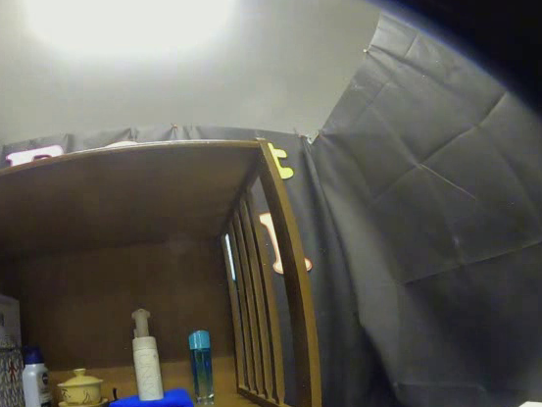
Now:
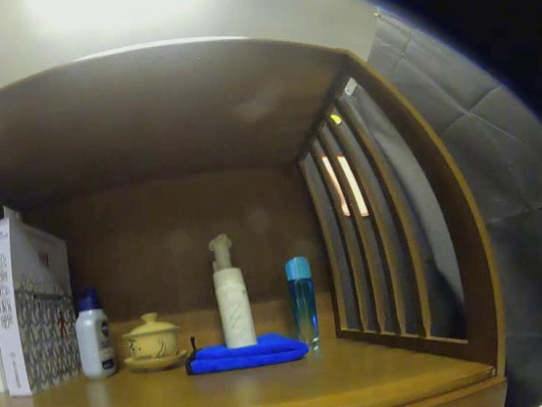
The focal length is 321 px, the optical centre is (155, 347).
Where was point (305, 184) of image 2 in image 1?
[223, 258]
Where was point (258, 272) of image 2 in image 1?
[174, 334]
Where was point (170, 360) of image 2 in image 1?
[93, 406]
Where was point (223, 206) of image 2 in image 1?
[150, 277]
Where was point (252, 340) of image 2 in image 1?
[158, 394]
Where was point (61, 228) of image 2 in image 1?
[16, 289]
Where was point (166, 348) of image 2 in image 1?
[90, 398]
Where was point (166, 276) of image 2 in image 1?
[97, 334]
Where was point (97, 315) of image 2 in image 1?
[39, 368]
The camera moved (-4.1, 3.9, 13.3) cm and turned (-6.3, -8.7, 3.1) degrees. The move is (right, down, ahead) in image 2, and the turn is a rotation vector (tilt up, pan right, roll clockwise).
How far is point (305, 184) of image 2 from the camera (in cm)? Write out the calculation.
Match in image 1: (223, 258)
Lens distortion: too large to triangulate
Depth ≈ 45.0 cm
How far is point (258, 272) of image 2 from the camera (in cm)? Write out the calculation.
Match in image 1: (174, 334)
Lens distortion: too large to triangulate
Depth ≈ 50.3 cm
